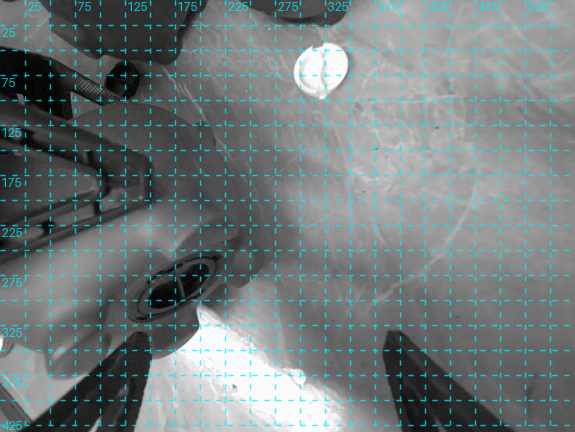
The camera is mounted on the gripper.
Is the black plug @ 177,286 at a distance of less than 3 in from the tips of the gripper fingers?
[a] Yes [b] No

[a]

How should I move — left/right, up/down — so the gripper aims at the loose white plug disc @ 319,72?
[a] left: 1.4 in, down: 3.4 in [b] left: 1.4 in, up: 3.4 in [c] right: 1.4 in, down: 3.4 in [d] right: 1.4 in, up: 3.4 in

[d]

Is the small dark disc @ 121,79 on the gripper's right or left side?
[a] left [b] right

[a]

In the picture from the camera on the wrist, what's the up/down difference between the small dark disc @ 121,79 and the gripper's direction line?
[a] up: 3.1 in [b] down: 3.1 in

[a]

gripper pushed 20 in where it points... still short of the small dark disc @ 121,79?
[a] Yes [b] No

[b]

